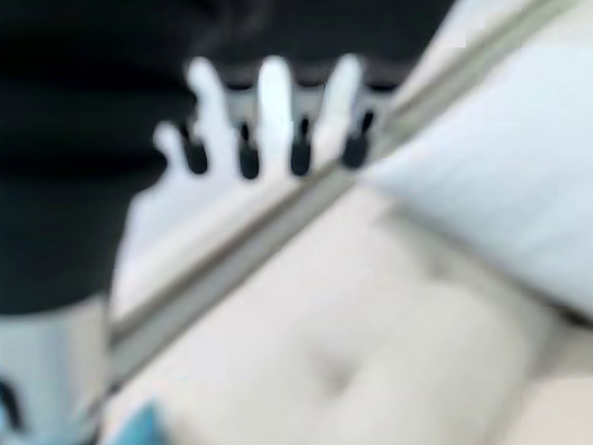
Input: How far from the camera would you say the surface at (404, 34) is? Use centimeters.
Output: 8.7 cm or so.
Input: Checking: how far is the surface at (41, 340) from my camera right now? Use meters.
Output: The camera is 0.071 m from the surface at (41, 340).
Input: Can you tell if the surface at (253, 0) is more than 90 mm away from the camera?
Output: no
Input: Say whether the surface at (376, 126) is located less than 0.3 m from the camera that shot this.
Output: yes
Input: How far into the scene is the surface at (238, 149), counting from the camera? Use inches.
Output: 5.8 in from the camera.
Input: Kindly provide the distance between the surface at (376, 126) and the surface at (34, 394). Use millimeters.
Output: About 127 mm.
